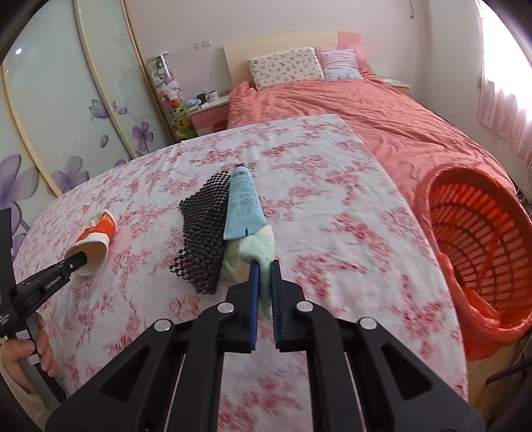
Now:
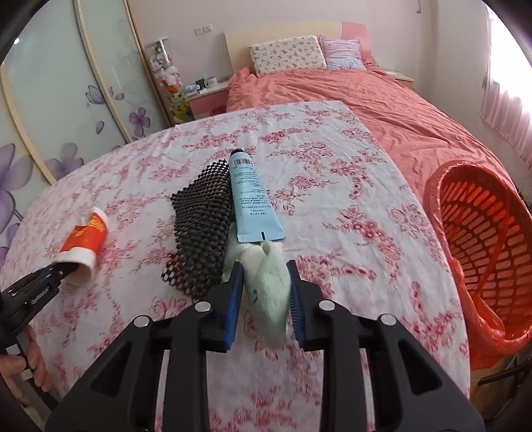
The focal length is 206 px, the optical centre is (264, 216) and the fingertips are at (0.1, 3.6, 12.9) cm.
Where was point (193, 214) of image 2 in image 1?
[198, 218]
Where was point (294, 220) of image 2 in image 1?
[293, 225]
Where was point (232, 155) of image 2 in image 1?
[235, 168]
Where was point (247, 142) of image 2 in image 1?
[250, 156]
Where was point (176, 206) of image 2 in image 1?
[183, 211]
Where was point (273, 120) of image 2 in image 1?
[273, 135]
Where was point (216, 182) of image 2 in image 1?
[218, 191]
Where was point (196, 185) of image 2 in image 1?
[201, 193]
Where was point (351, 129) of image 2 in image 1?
[345, 141]
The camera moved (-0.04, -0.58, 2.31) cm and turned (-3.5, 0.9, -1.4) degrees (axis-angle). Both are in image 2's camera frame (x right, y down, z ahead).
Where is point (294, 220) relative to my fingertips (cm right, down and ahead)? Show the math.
Same point in image 1: (293, 225)
Lens distortion: small
With the camera's turn undone = (293, 225) rotated by (3.5, -0.9, 1.4) degrees = (290, 213)
Parallax in y = 213 - 220 = -7 px, too small to triangulate
Depth by eye ~ 16.6 cm
Right of the camera = (x - centre x) * depth / focal length = (294 - 264) * 16.6 / 206 = 2.4 cm
Down from the camera = (y - centre y) * depth / focal length = (220 - 216) * 16.6 / 206 = 0.3 cm
From the fingertips = (right, down, depth) - fingertips = (2.4, 0.3, 16.6) - (0.1, 3.6, 12.9) = (2.3, -3.3, 3.7) cm
Would closing now pinch that exact spot? no
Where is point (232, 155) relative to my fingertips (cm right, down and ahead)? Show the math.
Same point in image 1: (235, 168)
Lens distortion: small
With the camera's turn undone = (235, 168) rotated by (3.5, -0.9, 1.4) degrees = (233, 154)
Parallax in x = 233 - 232 = 1 px, too small to triangulate
Depth by eye ~ 20.5 cm
Right of the camera ~ -3.3 cm
Down from the camera ~ -6.4 cm
From the fingertips = (right, down, depth) - fingertips = (-3.3, -6.4, 20.5) - (0.1, 3.6, 12.9) = (-3.4, -10.0, 7.6) cm
Would closing now pinch that exact spot? no
